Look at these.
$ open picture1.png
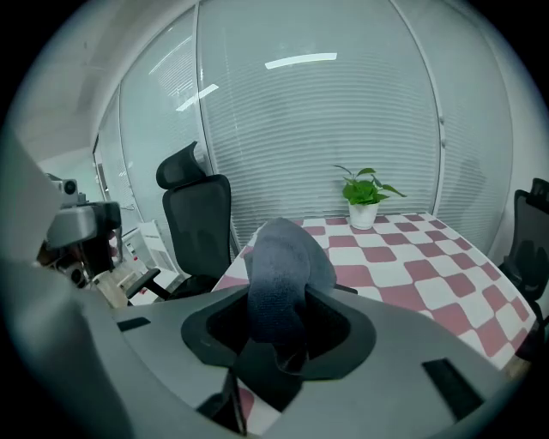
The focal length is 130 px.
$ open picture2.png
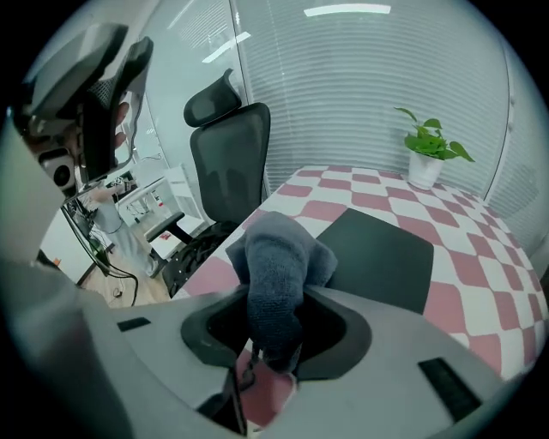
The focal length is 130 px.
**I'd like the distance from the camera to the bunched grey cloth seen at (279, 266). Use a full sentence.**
The estimated depth of the bunched grey cloth seen at (279, 266) from the camera is 8.9 centimeters.

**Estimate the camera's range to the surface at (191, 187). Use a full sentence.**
The z-distance from the camera to the surface at (191, 187) is 76.0 centimeters.

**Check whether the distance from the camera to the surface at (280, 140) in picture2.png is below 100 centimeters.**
yes

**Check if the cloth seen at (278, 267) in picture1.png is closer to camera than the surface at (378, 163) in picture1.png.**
yes

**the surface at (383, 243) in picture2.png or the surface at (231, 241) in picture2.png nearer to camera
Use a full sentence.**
In the depth comparison of the surface at (383, 243) in picture2.png and the surface at (231, 241) in picture2.png, the closer one is the surface at (383, 243) in picture2.png.

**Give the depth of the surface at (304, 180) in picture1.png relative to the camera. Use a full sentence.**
The depth at the surface at (304, 180) in picture1.png is 54.0 centimeters.

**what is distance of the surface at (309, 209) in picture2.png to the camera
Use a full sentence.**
The surface at (309, 209) in picture2.png is at a depth of 25.0 centimeters.

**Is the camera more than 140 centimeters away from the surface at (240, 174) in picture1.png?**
no

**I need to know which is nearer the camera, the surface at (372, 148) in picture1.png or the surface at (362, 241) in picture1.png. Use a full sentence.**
Comparing how far the surface at (372, 148) in picture1.png and the surface at (362, 241) in picture1.png are from the camera, the nearer is the surface at (362, 241) in picture1.png.

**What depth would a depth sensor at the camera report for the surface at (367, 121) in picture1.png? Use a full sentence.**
The range from the camera to the surface at (367, 121) in picture1.png is 37.7 centimeters.

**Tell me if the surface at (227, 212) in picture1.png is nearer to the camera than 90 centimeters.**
yes

